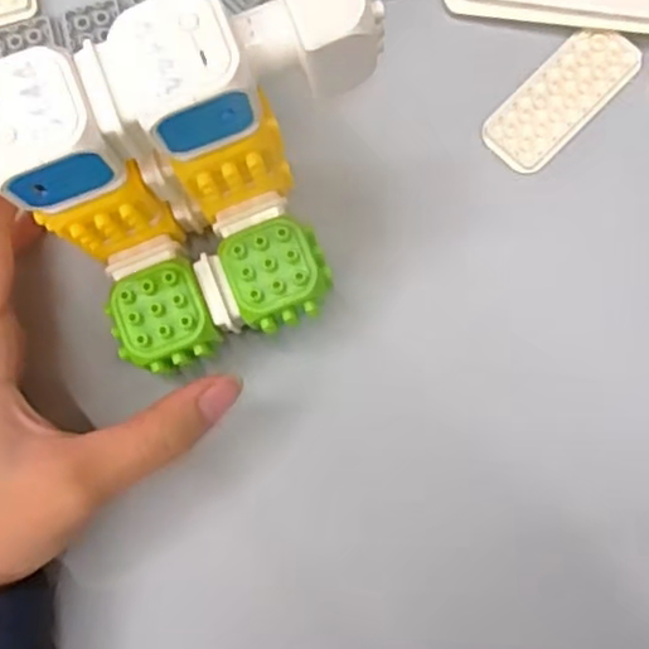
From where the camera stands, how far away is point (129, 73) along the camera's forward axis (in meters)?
0.19

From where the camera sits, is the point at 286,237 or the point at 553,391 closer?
the point at 286,237

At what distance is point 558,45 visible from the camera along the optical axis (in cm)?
31.1

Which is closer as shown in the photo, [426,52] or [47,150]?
[47,150]

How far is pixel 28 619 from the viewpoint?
0.856ft

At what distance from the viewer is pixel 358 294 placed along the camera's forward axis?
306 mm

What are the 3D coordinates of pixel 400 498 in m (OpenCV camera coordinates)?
(0.028, 0.065, 0.297)

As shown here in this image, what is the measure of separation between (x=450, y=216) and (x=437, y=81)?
0.06 m

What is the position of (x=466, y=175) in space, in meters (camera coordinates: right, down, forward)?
(0.056, -0.059, 0.313)

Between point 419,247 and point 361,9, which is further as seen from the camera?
point 419,247

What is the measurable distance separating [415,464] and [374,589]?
47 mm

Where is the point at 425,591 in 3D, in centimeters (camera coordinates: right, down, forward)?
(3.6, 9.6, 28.9)

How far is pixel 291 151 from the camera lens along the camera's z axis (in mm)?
303

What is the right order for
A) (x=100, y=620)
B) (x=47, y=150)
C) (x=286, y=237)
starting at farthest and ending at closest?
(x=100, y=620) → (x=286, y=237) → (x=47, y=150)

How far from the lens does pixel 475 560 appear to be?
292 millimetres

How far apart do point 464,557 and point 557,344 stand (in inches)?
3.48

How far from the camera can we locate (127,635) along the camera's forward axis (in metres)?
0.29

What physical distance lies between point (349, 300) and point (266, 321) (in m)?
0.05

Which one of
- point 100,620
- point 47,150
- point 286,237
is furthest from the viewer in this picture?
point 100,620

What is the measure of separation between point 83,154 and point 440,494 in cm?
18.1

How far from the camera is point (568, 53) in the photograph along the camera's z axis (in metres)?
0.31

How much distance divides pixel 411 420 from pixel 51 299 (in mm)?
148

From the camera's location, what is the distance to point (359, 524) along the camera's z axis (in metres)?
0.29
